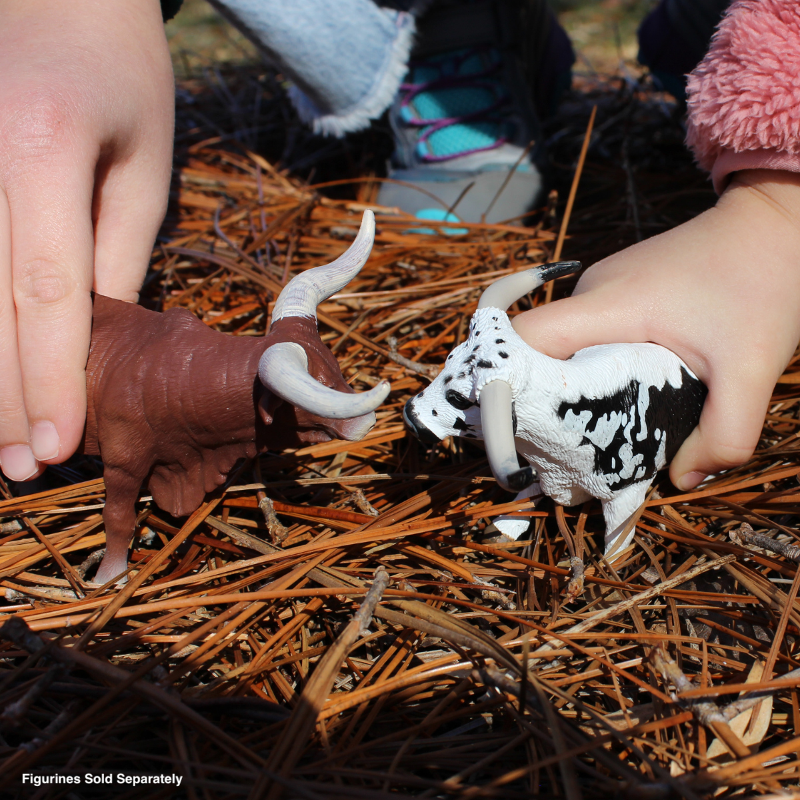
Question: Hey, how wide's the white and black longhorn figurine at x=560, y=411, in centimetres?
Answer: 7.7 cm

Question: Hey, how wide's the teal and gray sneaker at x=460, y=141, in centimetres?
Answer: 8.2 cm

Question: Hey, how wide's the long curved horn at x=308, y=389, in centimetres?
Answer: 1.4 cm

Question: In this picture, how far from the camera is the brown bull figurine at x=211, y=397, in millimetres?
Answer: 255 mm

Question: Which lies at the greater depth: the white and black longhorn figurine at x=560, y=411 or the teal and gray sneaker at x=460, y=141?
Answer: The teal and gray sneaker

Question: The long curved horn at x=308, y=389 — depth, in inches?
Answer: 8.8 in

